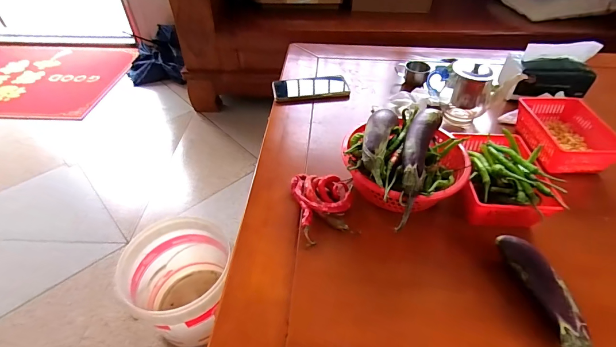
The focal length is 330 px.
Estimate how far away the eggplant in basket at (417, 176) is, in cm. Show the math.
Edges: (430, 107), (394, 229)
Real span ≈ 16.9 cm
Span in pixels = sqrt((430 - 394)^2 + (229 - 107)^2) = 127 px
Distance from the camera = focal length * real span / span in pixels = 330 * 16.9 / 127 = 43.9 cm
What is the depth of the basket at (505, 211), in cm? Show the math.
Edges: (460, 196), (562, 196)
Real span ≈ 14.6 cm
Span in pixels = 562 - 460 = 102 px
Distance from the camera = focal length * real span / span in pixels = 330 * 14.6 / 102 = 47.2 cm
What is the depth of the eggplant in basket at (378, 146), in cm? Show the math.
Edges: (388, 108), (366, 169)
Real span ≈ 8.9 cm
Span in pixels = sqrt((388 - 366)^2 + (169 - 108)^2) = 65 px
Distance from the camera = focal length * real span / span in pixels = 330 * 8.9 / 65 = 45.2 cm
